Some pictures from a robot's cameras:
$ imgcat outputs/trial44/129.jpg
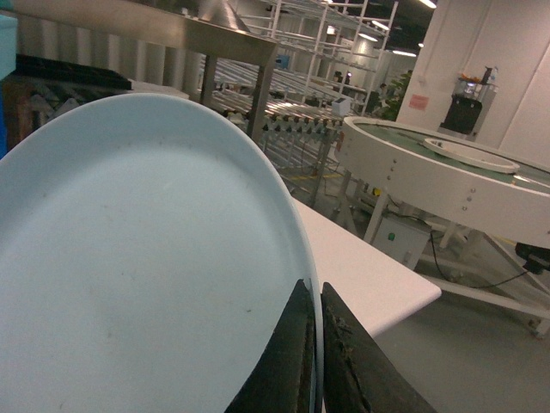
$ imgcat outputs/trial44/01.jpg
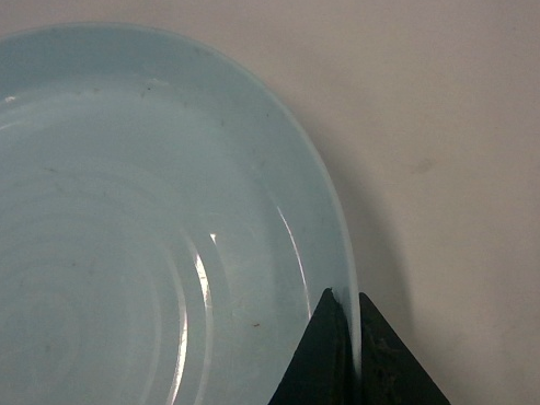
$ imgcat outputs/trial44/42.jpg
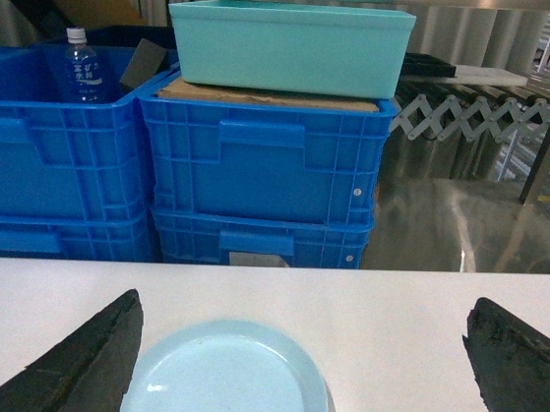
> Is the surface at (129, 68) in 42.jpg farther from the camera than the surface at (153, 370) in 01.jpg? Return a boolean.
true
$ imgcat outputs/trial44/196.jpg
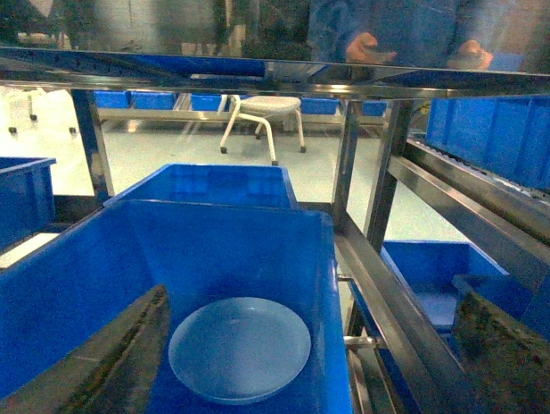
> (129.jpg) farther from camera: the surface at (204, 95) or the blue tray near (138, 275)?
the surface at (204, 95)
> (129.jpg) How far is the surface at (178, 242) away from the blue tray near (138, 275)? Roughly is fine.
0.02 m
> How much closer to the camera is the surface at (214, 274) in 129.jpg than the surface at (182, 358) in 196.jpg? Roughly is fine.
0.34 m
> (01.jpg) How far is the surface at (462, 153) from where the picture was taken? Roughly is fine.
0.12 m
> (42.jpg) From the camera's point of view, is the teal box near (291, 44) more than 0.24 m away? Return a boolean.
true
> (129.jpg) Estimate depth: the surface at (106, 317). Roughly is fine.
0.13 m
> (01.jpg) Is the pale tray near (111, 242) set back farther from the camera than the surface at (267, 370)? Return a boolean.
true
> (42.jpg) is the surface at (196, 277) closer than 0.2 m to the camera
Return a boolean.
false
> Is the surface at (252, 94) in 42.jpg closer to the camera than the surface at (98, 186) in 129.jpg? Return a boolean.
false
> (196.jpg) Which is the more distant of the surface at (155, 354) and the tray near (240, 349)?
the tray near (240, 349)
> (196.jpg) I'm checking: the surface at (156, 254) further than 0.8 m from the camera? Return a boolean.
false
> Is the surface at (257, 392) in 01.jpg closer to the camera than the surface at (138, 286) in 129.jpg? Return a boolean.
true
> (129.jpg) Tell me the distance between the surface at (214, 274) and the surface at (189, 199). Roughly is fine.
0.03 m
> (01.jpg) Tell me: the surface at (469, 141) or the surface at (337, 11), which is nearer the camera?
the surface at (469, 141)
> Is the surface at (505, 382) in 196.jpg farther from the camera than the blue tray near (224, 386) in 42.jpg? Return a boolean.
false
